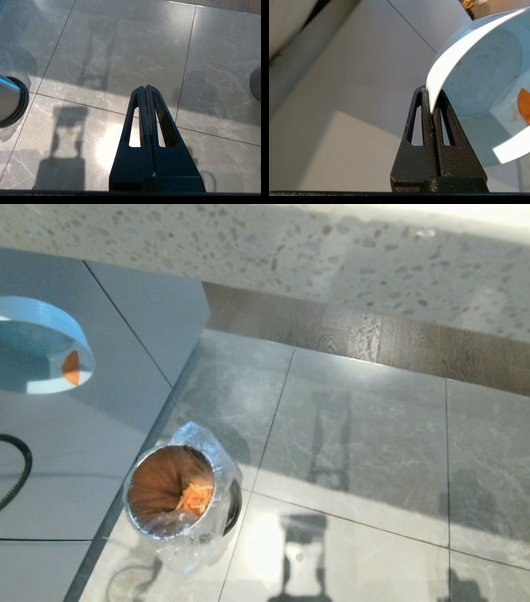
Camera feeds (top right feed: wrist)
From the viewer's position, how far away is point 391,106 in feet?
0.859

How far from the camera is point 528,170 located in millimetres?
608

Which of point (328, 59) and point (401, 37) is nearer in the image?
point (328, 59)

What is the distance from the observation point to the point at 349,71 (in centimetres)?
23.5

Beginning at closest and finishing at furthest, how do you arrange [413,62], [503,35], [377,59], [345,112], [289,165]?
[503,35]
[289,165]
[345,112]
[377,59]
[413,62]

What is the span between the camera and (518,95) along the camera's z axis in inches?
6.65

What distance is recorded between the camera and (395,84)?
0.281 metres

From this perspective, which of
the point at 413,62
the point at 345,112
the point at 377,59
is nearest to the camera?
the point at 345,112

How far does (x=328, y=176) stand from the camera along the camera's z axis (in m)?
0.182

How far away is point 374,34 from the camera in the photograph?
0.940 ft

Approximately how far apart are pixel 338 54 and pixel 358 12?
0.090 m

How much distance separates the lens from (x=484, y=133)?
17.8 centimetres

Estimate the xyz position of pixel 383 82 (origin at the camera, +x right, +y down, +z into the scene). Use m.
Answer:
(-0.024, -0.023, 0.265)

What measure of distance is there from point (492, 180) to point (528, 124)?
1.117 feet

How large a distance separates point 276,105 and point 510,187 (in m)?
0.593

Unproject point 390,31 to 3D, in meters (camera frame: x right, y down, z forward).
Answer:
(-0.016, -0.116, 0.315)

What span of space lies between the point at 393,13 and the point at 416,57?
0.303 feet

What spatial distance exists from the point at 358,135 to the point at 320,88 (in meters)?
0.070

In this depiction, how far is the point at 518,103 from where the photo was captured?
0.168 meters

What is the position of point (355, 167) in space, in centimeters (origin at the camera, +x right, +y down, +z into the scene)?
(-5.0, 7.8, 20.2)

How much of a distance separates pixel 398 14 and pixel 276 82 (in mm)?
250

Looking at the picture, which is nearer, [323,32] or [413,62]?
[323,32]
